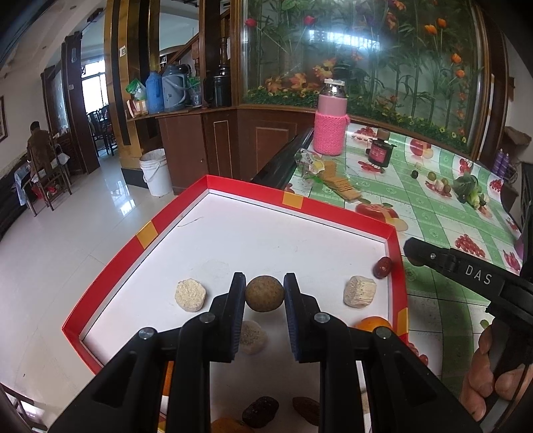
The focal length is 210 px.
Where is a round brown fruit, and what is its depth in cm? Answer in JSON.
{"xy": [265, 293], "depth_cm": 10.7}
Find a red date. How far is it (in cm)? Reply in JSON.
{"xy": [382, 267], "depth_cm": 18.5}
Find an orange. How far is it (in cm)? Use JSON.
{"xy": [372, 323], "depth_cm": 12.8}
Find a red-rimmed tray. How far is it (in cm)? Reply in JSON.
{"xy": [299, 200], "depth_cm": 24.7}
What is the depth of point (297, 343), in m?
0.068
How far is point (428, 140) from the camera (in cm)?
94.0
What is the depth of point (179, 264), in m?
0.191
